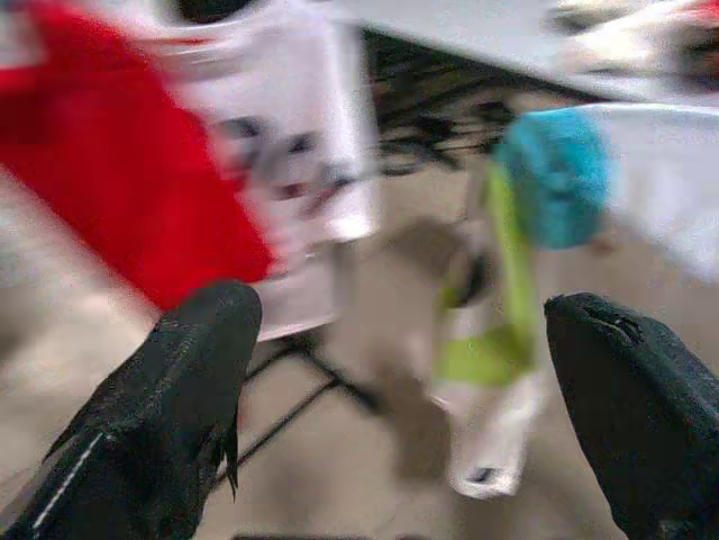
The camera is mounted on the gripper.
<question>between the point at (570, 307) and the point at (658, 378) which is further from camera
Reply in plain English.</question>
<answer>The point at (570, 307) lies farther out.</answer>
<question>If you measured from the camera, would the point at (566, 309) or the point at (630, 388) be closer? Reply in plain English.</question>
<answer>It looks like the point at (630, 388) is nearer.</answer>
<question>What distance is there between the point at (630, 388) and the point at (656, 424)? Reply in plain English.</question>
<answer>It's about 7 mm.</answer>
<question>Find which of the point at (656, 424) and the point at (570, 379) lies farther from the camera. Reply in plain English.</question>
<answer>The more distant is the point at (570, 379).</answer>
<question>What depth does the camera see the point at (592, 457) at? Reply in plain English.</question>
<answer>84 mm or so.</answer>
